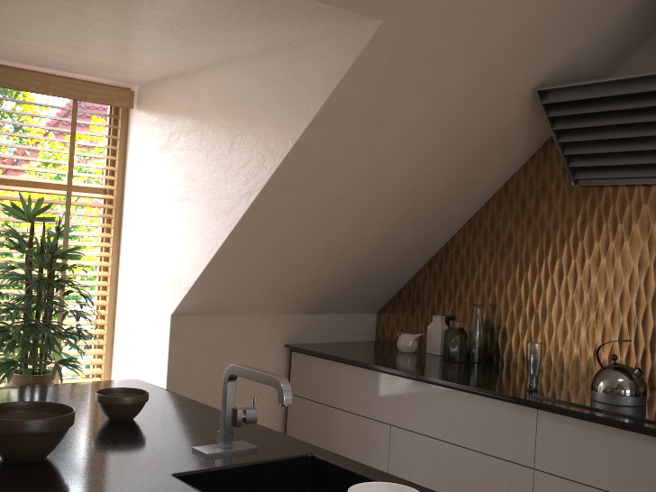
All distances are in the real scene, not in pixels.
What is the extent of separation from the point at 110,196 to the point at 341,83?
5.71 feet

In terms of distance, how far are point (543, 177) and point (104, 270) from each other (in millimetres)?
2241

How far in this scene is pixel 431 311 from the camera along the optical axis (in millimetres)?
4120

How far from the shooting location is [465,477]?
122 inches

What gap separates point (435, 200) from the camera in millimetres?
3679

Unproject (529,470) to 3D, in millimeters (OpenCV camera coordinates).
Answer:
(725, 809, 2871)

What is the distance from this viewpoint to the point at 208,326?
3.80 m

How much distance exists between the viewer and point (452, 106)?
10.3 ft

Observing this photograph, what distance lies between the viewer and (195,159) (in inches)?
141

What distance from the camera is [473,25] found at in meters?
2.79

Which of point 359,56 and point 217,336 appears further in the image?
point 217,336

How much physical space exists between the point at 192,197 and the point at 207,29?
3.00 ft

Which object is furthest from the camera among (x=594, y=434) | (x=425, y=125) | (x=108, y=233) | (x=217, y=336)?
(x=108, y=233)

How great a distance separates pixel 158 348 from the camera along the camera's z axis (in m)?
3.76

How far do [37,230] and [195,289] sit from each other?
35.1 inches

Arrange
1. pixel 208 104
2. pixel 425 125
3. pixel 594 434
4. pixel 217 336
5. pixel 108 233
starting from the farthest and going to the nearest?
1. pixel 108 233
2. pixel 217 336
3. pixel 208 104
4. pixel 425 125
5. pixel 594 434

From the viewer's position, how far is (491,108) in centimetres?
324

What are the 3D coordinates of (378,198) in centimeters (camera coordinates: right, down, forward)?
(22, -21, 349)

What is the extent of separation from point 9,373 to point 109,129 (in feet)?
4.66

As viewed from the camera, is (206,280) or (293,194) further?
(206,280)

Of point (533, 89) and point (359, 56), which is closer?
point (359, 56)

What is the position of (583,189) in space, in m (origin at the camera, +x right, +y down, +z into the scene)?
(1.11, -0.25, 3.44)

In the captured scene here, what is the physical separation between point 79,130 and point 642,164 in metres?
2.69
